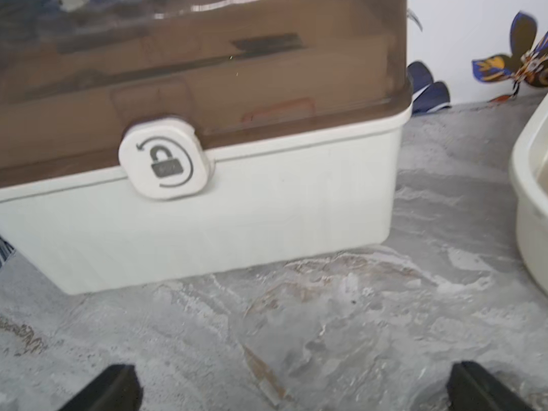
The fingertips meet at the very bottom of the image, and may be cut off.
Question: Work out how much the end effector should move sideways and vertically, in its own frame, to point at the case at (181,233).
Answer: Left by 8.7 cm, then down by 6.1 cm.

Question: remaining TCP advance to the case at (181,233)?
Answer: Approx. 16.3 cm.

